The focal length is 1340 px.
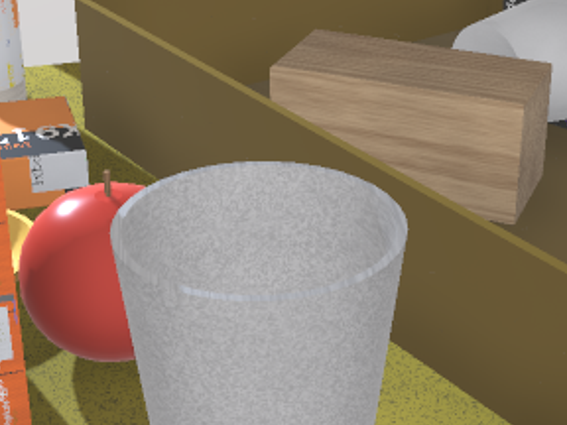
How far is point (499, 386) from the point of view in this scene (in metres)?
0.502

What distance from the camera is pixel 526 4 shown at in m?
0.703

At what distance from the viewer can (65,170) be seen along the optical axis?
25.95 inches

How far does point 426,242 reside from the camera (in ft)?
1.692

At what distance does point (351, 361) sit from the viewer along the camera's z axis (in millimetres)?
389
